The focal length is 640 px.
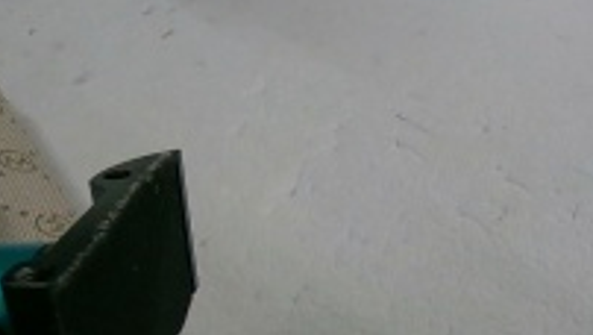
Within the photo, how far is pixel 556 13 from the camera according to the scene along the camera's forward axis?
228 mm

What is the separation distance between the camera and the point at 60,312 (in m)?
0.073

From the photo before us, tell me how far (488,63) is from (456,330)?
10.1 cm

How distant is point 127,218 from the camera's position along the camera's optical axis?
0.090 meters

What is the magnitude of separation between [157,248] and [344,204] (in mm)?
80

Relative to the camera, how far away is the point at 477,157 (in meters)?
0.182

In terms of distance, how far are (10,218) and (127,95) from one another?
71 mm

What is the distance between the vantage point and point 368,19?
0.226 metres

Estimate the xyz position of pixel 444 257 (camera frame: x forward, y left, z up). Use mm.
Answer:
(158, -38, -23)

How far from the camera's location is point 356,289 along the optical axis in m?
0.153

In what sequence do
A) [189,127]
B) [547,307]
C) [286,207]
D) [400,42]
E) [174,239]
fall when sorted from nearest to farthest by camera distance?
1. [174,239]
2. [547,307]
3. [286,207]
4. [189,127]
5. [400,42]

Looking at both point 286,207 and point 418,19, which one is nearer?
point 286,207

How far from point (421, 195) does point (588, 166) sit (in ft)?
0.170

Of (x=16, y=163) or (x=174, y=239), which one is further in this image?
(x=16, y=163)

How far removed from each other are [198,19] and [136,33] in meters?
0.021

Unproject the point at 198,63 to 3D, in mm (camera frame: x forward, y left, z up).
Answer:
(211, 30, 33)

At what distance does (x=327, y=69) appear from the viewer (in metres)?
0.208

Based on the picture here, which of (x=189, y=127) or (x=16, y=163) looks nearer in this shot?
(x=16, y=163)

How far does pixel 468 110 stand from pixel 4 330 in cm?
15.0

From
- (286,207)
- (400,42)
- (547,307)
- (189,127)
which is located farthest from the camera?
(400,42)

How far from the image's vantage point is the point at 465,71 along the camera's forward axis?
0.207 metres

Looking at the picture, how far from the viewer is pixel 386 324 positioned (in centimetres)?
14.6

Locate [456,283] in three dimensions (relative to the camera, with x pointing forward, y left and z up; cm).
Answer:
(15.3, -4.0, -2.9)
